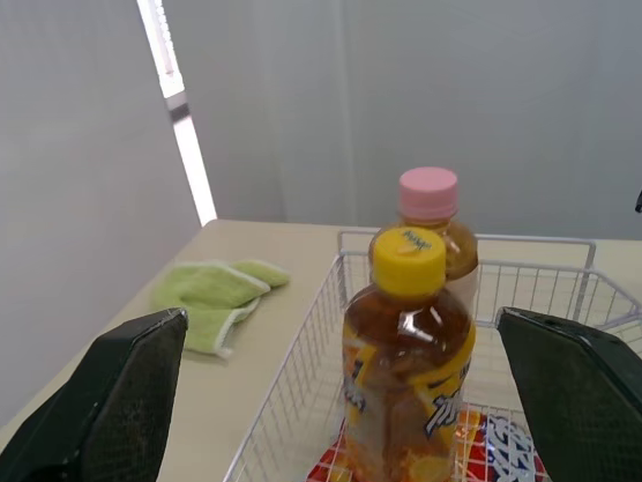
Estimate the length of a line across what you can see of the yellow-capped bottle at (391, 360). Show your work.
Actual span ≈ 5.7 cm
Endpoints: (343, 352), (466, 373)
Apparent span = √((466 - 343)² + (373 - 352)²) = 125 px
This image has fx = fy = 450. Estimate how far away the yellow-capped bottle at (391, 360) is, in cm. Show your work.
Distance = focal length · actual span / apparent span = 450 · 5.7 / 125 = 20.5 cm
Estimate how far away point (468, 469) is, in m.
0.287
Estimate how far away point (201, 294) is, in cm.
61.0
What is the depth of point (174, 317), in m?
0.093
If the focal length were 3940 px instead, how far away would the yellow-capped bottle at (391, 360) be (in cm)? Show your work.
Distance = focal length · actual span / apparent span = 3940 · 5.7 / 125 = 179.7 cm
